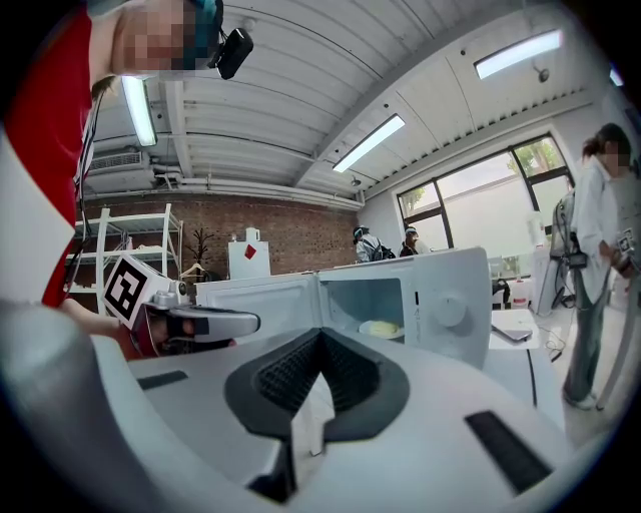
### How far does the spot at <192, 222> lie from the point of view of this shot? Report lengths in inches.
72.7

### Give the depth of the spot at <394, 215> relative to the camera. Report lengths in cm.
286.8

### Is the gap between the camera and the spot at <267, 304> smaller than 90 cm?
yes

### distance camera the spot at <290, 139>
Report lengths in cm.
170.7

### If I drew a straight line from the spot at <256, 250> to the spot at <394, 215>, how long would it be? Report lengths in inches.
103.9

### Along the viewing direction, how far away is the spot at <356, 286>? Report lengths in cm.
51.8

